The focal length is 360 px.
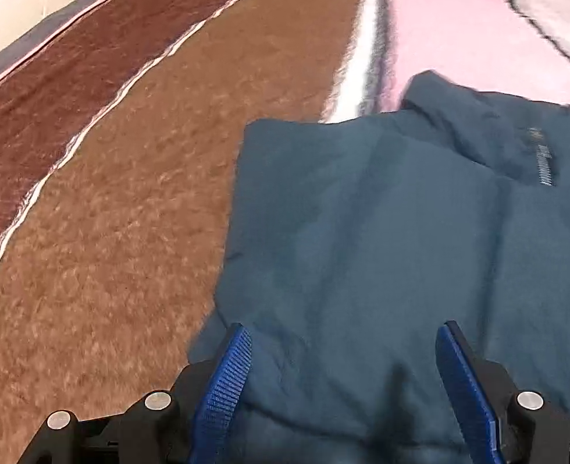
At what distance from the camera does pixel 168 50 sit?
1.603ft

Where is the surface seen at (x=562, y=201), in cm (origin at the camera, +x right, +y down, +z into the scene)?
(18.7, -2.3, 19.3)

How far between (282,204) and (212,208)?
0.09m

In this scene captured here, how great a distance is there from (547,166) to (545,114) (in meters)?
0.09

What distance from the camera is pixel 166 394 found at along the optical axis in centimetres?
7.8

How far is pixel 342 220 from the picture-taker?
7.66 inches

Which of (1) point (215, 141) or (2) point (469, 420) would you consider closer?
(2) point (469, 420)

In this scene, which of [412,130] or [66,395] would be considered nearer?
[66,395]

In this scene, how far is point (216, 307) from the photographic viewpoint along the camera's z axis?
0.18 m

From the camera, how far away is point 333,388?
0.529 ft

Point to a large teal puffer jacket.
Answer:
[462, 240]

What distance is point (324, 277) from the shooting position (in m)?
0.18

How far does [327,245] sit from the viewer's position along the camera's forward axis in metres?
0.19

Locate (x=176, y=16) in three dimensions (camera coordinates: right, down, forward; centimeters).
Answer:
(-23.5, -42.9, 61.3)

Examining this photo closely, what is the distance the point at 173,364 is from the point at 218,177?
0.510 feet

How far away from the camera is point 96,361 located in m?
0.20

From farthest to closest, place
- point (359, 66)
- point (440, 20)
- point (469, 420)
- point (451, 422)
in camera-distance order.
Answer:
point (440, 20) > point (359, 66) > point (451, 422) > point (469, 420)

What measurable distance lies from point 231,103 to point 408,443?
0.34m
